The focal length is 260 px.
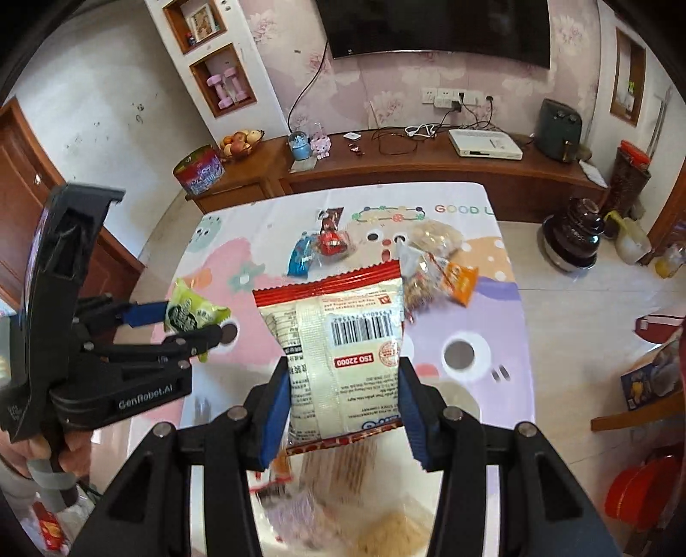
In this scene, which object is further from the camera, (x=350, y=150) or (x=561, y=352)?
(x=350, y=150)

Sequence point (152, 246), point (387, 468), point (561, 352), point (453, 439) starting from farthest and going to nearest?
point (152, 246) > point (561, 352) > point (387, 468) > point (453, 439)

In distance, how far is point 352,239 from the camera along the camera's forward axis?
430 mm

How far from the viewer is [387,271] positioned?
114mm

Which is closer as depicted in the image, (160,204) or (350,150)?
(350,150)

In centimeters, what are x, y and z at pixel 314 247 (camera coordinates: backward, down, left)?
(-39.5, -7.2, 4.5)

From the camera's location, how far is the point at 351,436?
4.13 inches

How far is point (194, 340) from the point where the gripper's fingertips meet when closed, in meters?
0.108

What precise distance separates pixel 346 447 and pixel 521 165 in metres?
1.274

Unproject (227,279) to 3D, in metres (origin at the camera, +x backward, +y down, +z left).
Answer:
(-0.450, -0.028, 0.214)

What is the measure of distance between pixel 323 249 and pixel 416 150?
95.8 cm

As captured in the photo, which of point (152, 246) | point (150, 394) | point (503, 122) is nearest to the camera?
point (150, 394)

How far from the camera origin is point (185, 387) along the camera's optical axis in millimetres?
116

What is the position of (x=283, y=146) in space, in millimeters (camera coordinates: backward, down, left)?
(-1141, -746, 303)

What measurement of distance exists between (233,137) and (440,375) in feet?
4.469

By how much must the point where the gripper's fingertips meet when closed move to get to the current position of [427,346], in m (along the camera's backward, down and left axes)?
(-0.183, 0.028, -0.103)

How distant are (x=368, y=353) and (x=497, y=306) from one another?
0.945 ft

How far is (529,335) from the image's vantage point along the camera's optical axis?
0.881 m

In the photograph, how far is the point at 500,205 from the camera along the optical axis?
1097 millimetres

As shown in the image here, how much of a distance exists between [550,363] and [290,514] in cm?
108.0

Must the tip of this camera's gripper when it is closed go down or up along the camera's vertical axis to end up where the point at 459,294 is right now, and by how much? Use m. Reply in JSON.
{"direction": "up", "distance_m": 0.038}

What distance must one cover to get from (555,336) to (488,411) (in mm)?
943

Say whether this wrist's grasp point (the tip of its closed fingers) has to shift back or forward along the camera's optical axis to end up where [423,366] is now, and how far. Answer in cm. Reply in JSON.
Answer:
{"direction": "forward", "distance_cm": 17.2}

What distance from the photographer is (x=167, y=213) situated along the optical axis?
194.3cm

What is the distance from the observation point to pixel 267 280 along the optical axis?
426mm

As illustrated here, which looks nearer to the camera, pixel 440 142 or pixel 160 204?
pixel 440 142

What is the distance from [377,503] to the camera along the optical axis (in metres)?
0.222
